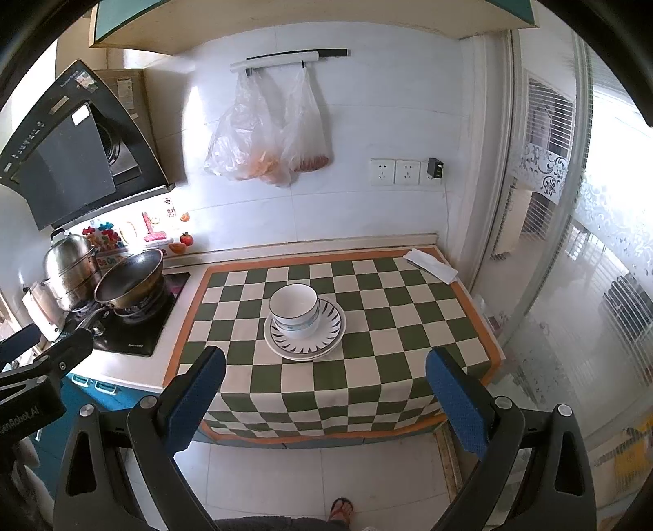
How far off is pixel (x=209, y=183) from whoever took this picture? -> Around 30.1 inches.
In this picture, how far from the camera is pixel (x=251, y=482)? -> Around 35.0 inches.
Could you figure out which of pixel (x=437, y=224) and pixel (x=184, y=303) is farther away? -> Pixel (x=437, y=224).
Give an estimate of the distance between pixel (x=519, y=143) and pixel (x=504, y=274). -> Around 16.6 inches.
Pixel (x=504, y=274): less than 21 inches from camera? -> Nope.
